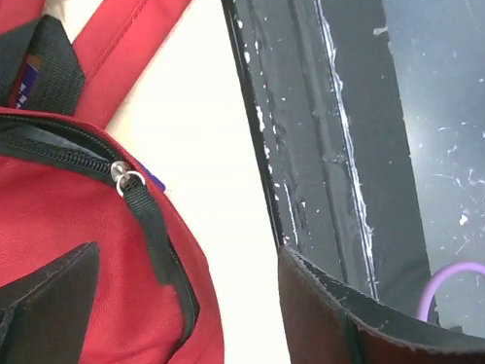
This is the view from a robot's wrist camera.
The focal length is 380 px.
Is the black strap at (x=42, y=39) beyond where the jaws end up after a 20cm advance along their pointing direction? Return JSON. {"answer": false}
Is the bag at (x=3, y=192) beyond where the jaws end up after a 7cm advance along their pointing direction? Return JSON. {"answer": false}
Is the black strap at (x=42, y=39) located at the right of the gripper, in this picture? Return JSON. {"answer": false}
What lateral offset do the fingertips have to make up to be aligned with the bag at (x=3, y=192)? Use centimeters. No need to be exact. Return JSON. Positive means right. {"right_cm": -9}
